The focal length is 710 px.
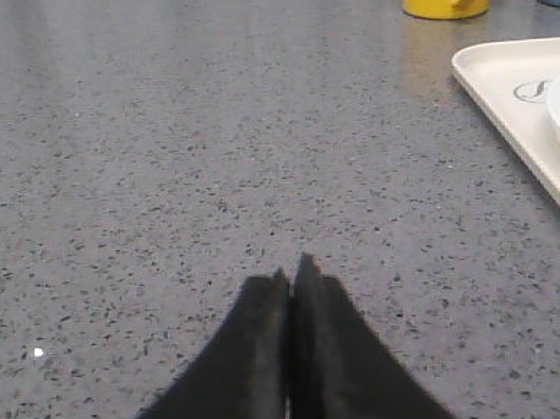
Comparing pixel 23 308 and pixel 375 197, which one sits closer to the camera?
pixel 23 308

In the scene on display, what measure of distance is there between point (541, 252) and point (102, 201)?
18.1cm

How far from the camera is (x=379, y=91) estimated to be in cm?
40.9

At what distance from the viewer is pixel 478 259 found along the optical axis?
257mm

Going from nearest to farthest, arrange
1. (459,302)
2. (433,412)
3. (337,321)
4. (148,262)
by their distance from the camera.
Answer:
(433,412) < (337,321) < (459,302) < (148,262)

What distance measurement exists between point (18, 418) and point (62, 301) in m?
0.052

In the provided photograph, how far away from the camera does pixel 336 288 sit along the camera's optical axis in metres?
0.114

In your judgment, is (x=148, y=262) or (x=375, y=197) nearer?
(x=148, y=262)

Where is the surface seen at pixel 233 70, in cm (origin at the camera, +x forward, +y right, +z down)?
(45.6, -3.0, -9.1)

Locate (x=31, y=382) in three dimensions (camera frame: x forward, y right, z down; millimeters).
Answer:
(216, -73, 51)

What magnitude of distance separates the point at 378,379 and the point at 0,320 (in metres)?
0.189

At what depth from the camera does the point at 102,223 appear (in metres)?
0.295

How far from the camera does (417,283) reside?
0.806ft

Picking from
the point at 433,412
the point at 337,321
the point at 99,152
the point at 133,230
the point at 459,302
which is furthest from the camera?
the point at 99,152

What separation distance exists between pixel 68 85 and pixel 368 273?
272mm

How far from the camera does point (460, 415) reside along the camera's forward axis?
194 mm

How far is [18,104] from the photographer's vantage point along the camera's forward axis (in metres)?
0.422

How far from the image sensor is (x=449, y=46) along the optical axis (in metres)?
0.475

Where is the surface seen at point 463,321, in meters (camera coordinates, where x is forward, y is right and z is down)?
(0.228, 0.058, 0.036)

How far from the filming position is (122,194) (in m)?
0.315

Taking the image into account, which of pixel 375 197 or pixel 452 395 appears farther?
pixel 375 197

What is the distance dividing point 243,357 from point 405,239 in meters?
0.188
